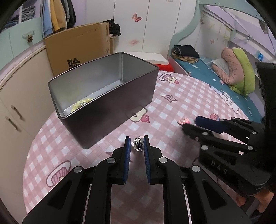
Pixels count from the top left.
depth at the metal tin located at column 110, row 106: 11.6 cm
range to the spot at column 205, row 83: 26.9 cm
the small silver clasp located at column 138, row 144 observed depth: 12.9 cm
